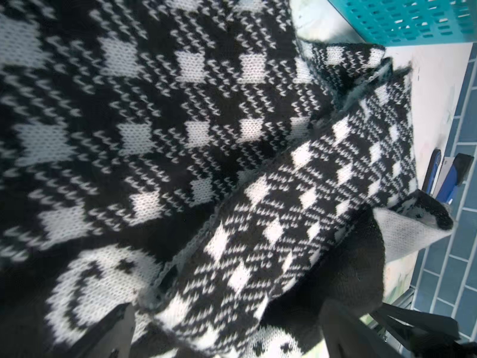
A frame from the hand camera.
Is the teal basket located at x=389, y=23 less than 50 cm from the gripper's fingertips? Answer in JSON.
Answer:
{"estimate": true}
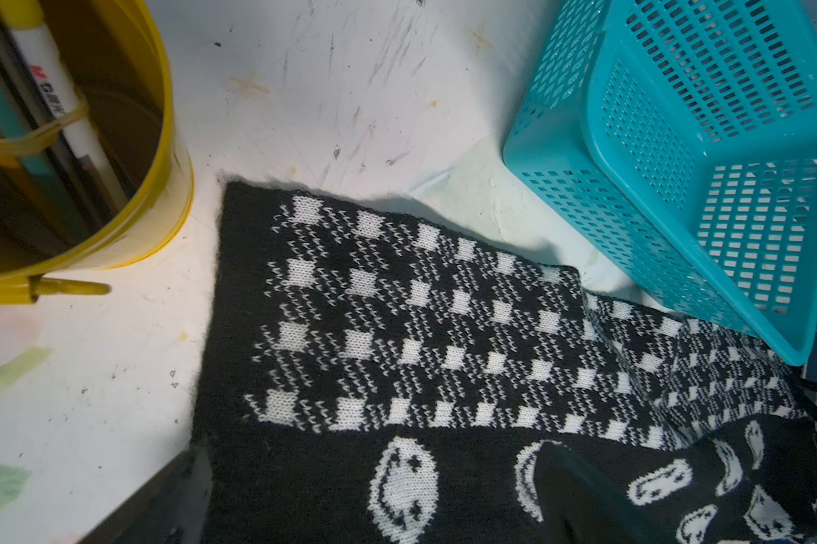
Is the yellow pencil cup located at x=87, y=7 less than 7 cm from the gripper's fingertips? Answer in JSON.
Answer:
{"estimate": false}
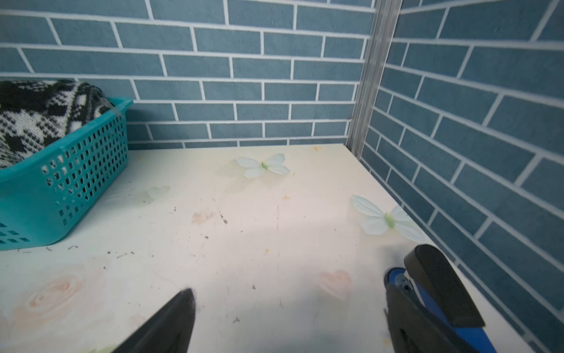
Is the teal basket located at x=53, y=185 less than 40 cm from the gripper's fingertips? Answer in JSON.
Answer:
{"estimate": true}
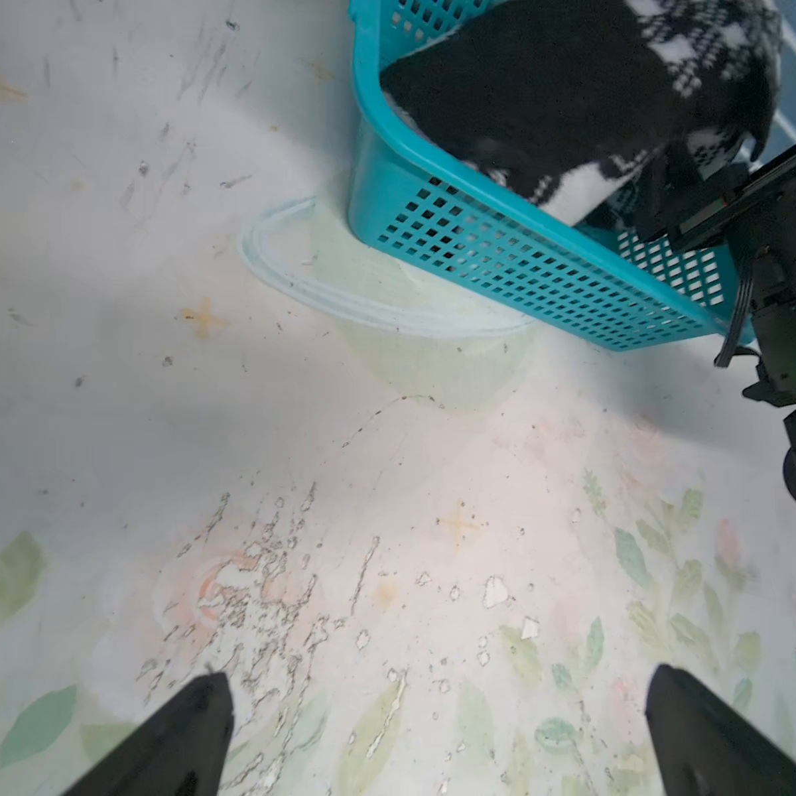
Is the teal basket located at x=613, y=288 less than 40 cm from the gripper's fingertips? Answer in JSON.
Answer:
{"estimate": true}
